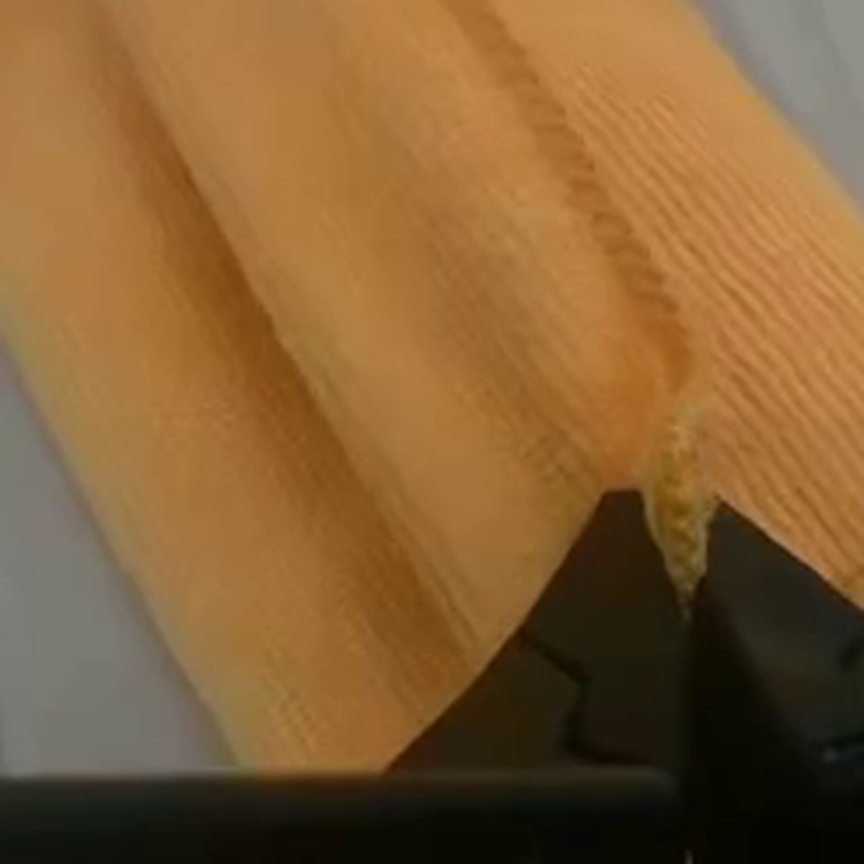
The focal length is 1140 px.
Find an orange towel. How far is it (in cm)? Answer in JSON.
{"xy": [253, 29], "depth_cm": 14.8}
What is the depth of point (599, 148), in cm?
13.2
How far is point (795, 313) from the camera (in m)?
0.127
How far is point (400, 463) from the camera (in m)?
0.129
